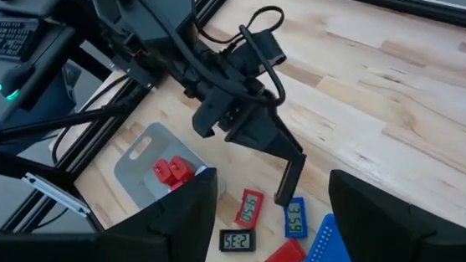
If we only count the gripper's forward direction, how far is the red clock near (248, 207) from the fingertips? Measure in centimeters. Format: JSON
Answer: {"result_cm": 31.0}
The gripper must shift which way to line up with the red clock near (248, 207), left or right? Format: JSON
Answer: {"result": "left"}
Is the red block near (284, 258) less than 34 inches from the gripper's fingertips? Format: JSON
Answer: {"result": true}
